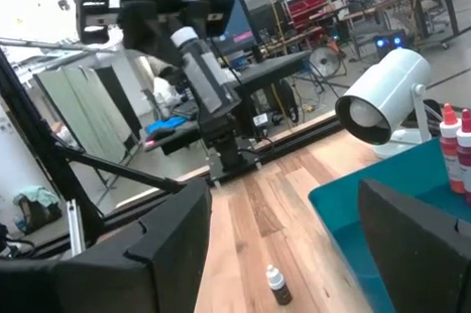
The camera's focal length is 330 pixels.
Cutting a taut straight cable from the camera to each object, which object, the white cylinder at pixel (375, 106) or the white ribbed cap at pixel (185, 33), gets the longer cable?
The white cylinder.
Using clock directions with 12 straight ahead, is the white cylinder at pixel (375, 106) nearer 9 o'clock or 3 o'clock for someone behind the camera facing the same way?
3 o'clock.
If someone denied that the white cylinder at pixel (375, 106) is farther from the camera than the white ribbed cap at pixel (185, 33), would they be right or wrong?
Wrong.
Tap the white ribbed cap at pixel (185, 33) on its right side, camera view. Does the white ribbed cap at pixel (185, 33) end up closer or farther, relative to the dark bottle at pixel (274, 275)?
Farther.
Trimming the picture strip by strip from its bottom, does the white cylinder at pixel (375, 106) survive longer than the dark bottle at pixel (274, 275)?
Yes.
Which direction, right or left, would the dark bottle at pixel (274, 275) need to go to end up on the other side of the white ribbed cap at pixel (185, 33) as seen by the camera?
Left.
